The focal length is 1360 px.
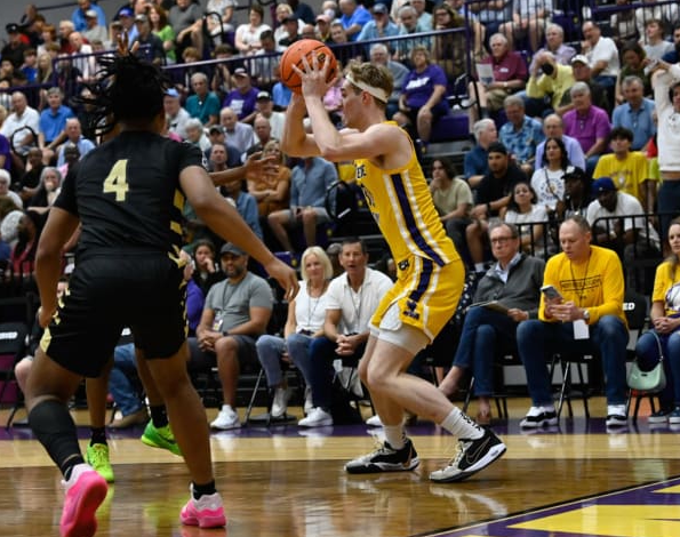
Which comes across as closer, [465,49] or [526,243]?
[526,243]

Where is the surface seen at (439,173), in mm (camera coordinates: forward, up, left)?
(12994, 909, -947)

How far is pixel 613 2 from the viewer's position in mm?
18363

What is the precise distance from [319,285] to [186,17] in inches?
421

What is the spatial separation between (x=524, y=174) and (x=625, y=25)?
4.11m

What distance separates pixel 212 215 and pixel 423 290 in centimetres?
177

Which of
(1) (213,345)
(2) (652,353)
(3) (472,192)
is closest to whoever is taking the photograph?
(2) (652,353)

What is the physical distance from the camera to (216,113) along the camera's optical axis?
17240mm

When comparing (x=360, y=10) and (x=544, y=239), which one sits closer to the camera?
(x=544, y=239)

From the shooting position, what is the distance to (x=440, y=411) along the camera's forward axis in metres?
6.51

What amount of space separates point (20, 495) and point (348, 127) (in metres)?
2.47

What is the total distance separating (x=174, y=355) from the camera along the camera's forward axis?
198 inches

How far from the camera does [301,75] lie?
6.23m

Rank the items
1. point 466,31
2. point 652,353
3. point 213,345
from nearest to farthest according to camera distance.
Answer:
1. point 652,353
2. point 213,345
3. point 466,31

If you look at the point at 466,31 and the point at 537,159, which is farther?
the point at 466,31

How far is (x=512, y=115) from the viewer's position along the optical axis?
46.2 feet

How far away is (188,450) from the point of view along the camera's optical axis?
16.8 ft

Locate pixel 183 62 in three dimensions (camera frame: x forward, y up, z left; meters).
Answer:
(19.53, 2.96, 2.25)

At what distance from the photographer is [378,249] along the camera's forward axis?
14242 millimetres

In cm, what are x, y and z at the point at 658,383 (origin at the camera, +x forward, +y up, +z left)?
(935, -79, -218)

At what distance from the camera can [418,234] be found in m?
6.49

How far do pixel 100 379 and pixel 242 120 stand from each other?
1024 cm

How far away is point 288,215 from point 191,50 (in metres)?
5.56
